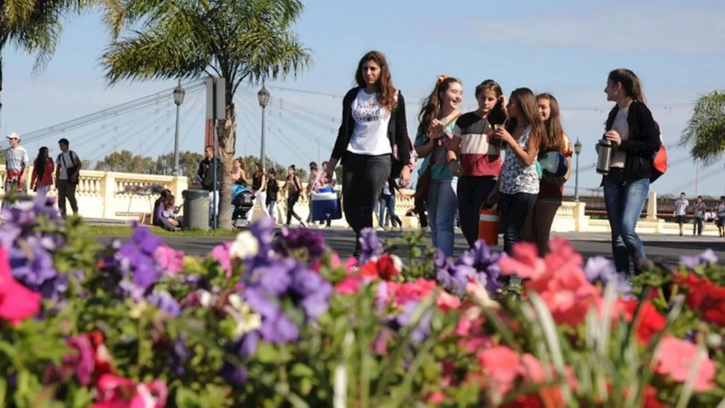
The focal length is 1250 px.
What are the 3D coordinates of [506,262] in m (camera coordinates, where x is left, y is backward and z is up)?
(-0.23, -2.03, -0.09)

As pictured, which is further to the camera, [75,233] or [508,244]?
[508,244]

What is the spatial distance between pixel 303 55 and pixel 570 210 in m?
32.7

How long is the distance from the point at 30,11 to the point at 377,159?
1788 centimetres

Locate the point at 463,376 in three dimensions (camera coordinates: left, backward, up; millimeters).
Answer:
(-170, -2111, -292)

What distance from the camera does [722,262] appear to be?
64.1 feet

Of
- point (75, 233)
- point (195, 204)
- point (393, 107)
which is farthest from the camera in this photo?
point (195, 204)

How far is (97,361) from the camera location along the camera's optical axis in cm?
196

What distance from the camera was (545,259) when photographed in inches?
87.8

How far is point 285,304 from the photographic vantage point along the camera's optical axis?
190cm

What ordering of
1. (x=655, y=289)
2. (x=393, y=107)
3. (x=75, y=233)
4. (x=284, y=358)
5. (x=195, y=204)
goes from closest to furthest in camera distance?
(x=284, y=358) < (x=75, y=233) < (x=655, y=289) < (x=393, y=107) < (x=195, y=204)

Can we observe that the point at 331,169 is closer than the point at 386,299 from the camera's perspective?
No

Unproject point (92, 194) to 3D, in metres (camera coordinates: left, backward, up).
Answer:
(9.00, -41.62, 0.31)

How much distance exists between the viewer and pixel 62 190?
2509 centimetres

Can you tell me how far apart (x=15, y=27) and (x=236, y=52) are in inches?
216

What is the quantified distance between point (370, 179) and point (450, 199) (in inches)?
37.1

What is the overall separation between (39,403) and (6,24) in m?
23.9

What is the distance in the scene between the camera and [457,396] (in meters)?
1.86

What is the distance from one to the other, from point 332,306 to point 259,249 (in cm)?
29

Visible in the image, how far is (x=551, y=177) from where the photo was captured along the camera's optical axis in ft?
31.2

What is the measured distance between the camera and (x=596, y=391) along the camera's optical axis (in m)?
1.78

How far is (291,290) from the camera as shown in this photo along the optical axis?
1.95 m
